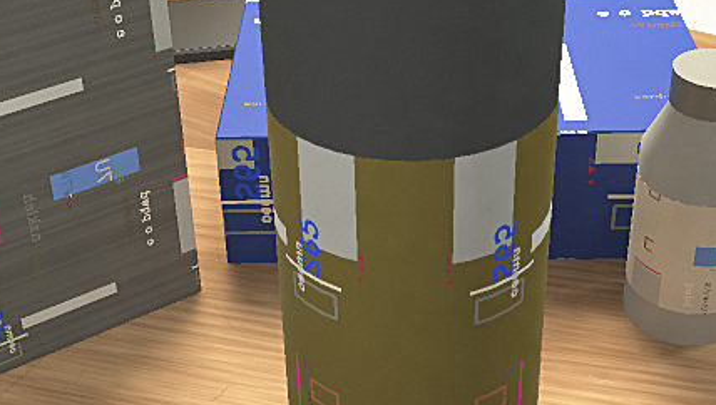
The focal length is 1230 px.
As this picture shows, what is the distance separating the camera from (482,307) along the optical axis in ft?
1.037

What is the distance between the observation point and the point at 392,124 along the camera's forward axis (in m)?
0.282

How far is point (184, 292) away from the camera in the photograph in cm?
48.9

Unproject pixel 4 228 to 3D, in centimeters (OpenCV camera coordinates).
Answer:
(-12.4, 0.9, 42.8)

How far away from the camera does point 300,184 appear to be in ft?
1.004

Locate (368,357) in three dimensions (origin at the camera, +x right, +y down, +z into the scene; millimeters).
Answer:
(3, 41, 323)

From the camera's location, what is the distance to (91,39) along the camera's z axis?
415 mm

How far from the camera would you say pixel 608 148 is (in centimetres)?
47.7

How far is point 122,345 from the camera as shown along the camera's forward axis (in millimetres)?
468

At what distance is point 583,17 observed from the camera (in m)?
0.560

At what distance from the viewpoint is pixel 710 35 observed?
0.681 meters
